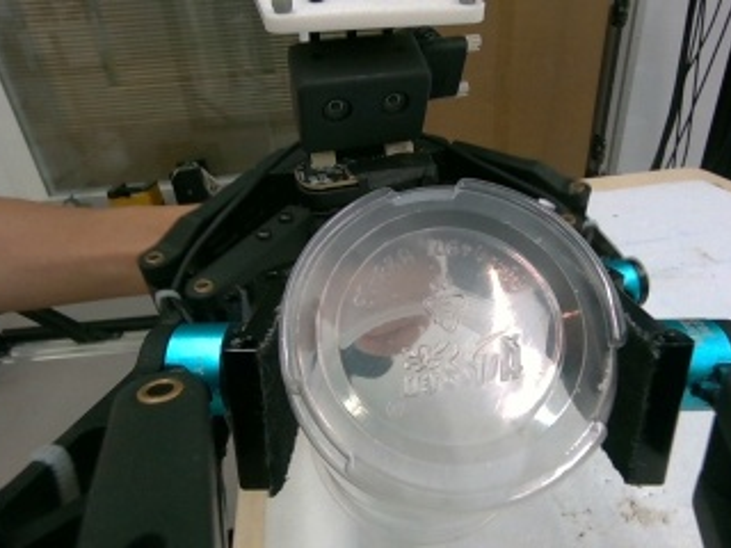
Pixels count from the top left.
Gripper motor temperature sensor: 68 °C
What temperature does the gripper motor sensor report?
68 °C

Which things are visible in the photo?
The photo shows a black gripper with blue metallic parts, a clear plastic container, a person's arm, a white work surface and some dark cables.

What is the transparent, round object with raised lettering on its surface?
It is a clear plastic container with a circular lid or base.

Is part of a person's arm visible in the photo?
Yes, on the left side.

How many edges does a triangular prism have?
Nine edges.

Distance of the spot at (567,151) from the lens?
Around 196 centimetres.

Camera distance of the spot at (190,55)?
Around 204 centimetres.

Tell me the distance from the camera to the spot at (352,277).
Around 8 centimetres.

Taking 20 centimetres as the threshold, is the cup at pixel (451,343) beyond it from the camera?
No.

